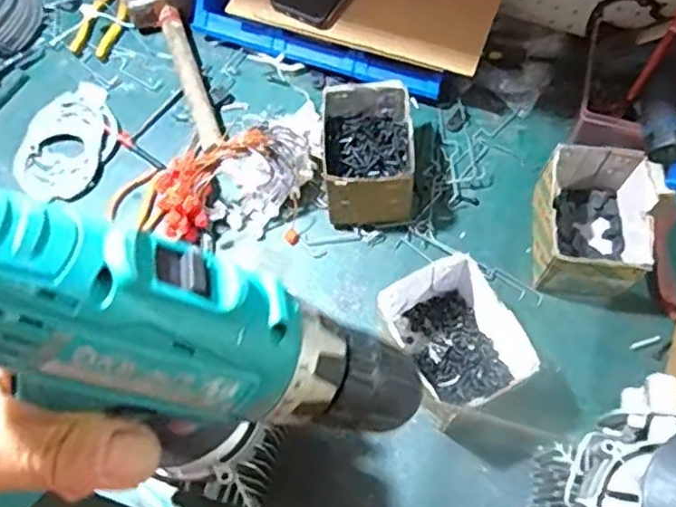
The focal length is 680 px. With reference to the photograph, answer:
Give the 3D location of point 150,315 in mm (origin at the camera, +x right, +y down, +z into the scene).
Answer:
(-56, 19, 209)

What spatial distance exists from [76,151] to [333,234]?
0.352m

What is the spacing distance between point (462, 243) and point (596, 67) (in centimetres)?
28.1

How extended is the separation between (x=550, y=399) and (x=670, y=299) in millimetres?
181

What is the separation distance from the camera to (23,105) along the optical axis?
0.920 m

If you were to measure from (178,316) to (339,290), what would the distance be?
0.585 m

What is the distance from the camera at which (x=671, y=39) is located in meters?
0.750

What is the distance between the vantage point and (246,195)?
0.834m

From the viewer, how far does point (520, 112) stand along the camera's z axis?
870mm

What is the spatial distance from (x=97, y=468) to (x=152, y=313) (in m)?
0.060

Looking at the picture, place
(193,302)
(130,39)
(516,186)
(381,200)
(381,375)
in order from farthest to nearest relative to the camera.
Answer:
1. (130,39)
2. (516,186)
3. (381,200)
4. (381,375)
5. (193,302)

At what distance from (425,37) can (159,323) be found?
27.62 inches

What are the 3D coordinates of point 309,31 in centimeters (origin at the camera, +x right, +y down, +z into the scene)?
(-3.5, -27.6, 83.8)

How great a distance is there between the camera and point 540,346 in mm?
750

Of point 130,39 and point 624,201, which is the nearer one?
point 624,201

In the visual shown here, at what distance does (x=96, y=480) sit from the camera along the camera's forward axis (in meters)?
0.230

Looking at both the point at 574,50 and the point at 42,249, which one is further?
the point at 574,50

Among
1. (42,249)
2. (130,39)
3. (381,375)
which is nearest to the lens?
(42,249)

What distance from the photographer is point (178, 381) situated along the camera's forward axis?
0.718 ft

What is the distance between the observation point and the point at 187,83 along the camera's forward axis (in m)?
0.874

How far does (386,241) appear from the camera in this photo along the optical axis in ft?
2.656

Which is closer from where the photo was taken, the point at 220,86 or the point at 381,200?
the point at 381,200

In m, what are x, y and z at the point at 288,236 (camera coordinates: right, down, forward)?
(-0.059, -0.020, 0.820)
